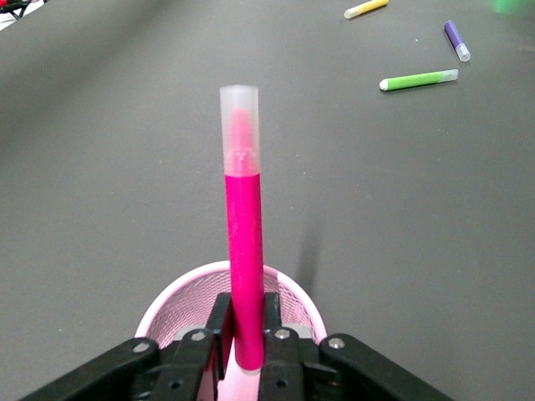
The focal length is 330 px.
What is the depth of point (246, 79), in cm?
46.7
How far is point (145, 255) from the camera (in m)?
0.283
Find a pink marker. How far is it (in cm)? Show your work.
Location: (238, 99)
Edges: (228, 229), (261, 227)
Apparent span = sqrt((261 - 228)^2 + (229 - 227)^2) = 33 px
True span ≈ 1.4 cm
Distance = focal length * true span / apparent span = 330 * 1.4 / 33 = 14.0 cm
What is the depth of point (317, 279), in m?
0.276
